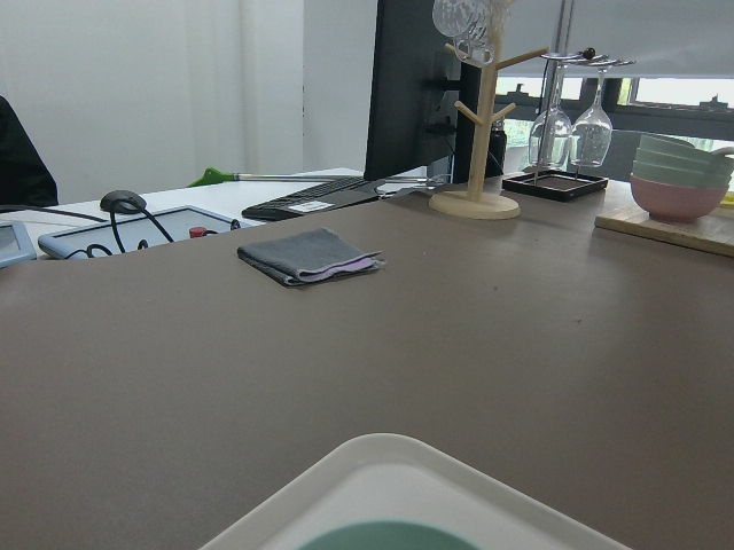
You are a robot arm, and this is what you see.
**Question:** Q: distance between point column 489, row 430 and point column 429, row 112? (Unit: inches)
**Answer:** about 32.2 in

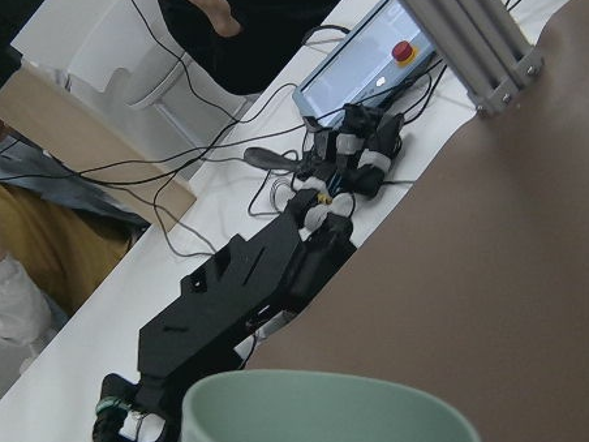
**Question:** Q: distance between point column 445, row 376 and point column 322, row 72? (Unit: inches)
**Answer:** about 27.9 in

